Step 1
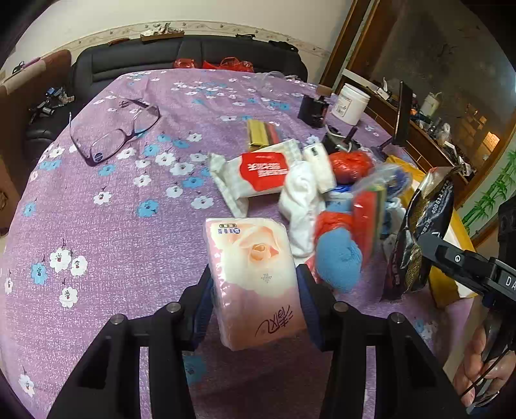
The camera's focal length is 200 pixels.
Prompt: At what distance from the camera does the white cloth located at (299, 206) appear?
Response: 16.6 cm

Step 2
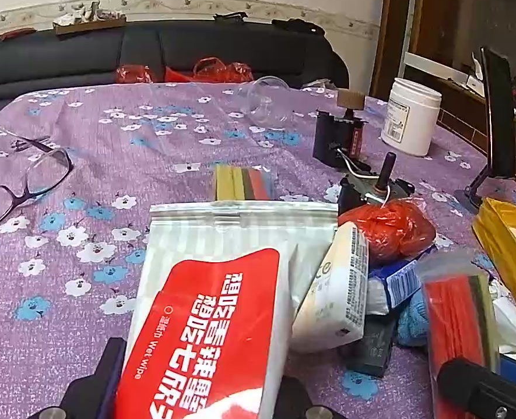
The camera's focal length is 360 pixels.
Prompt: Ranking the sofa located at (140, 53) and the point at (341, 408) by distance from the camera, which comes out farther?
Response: The sofa located at (140, 53)

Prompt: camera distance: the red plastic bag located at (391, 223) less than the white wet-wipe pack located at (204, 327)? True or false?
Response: False

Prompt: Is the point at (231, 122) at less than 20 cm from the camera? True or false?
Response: False

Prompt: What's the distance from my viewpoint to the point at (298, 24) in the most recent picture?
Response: 162.2 cm

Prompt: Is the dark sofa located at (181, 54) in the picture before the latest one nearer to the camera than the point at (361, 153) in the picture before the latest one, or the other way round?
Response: The point at (361, 153) in the picture before the latest one

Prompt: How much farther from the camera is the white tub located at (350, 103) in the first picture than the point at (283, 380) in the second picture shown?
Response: 34.2 cm

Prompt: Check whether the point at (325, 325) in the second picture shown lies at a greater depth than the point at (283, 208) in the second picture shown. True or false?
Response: True

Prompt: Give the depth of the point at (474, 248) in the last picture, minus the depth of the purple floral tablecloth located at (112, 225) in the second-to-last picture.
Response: 18.6 cm

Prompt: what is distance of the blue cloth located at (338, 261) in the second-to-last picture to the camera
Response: 13.0 cm

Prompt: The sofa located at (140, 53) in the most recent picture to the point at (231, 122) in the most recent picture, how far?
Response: 106.2 cm

